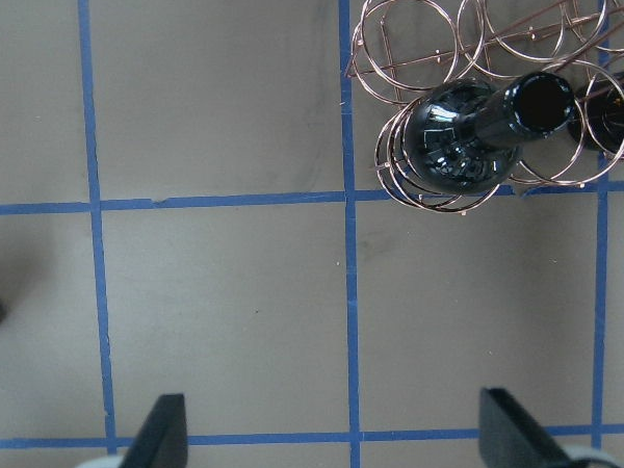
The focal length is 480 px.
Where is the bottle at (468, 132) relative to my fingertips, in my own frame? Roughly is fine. Right: 3 inches / up: 4 inches / forward: 4 inches
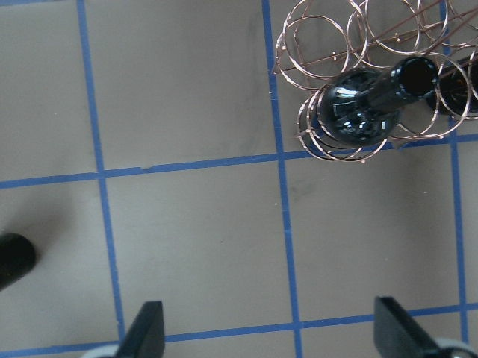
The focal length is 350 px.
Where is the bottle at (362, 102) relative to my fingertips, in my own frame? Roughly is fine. Right: 3 inches / up: 4 inches / forward: 5 inches
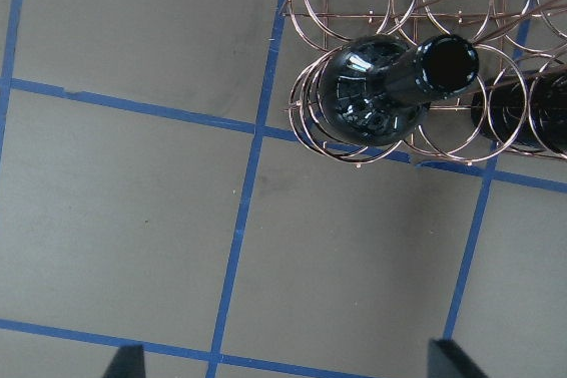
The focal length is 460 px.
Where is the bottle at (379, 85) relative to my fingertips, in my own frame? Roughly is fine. Right: 2 inches / up: 4 inches / forward: 4 inches
